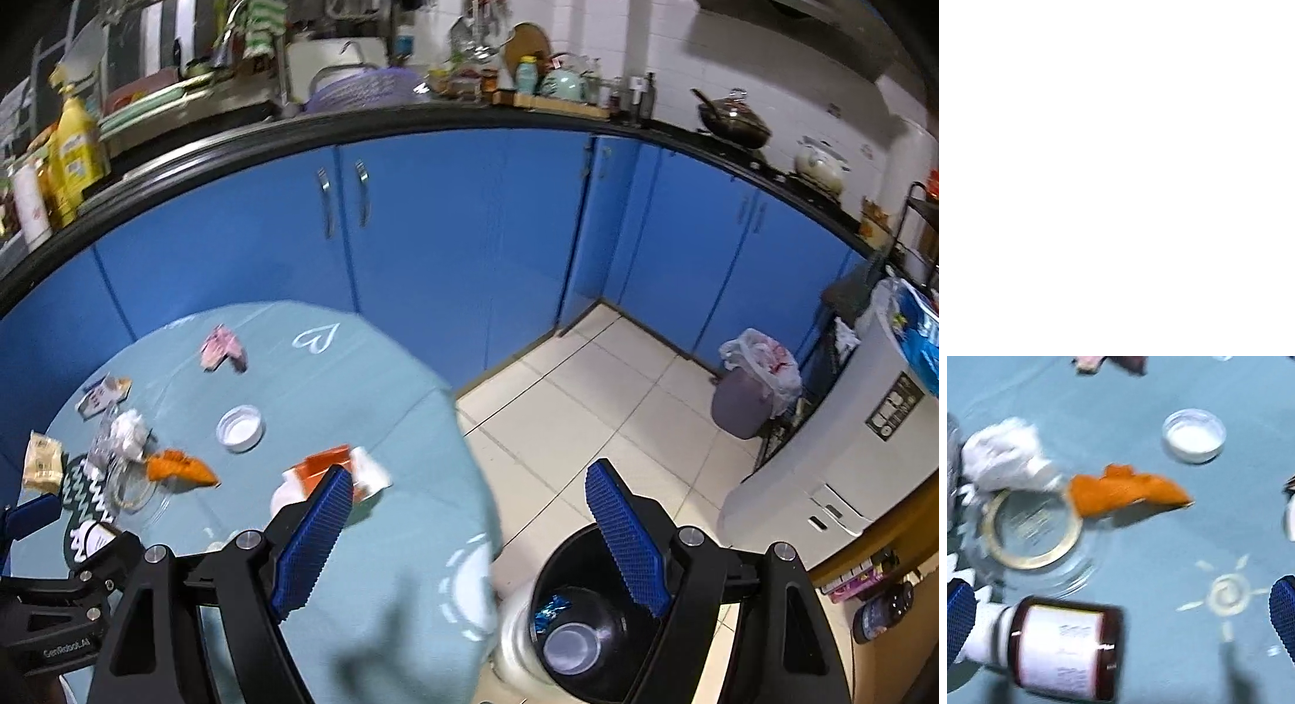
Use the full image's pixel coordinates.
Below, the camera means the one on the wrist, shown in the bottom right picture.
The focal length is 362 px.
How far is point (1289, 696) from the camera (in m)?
0.148
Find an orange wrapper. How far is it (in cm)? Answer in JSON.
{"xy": [1123, 493], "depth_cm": 19.1}
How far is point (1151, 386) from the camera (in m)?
0.277
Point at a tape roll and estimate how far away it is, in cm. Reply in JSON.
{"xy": [1033, 528], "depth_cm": 20.6}
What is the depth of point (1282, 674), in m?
0.155
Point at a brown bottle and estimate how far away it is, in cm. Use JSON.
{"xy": [1065, 653], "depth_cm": 12.6}
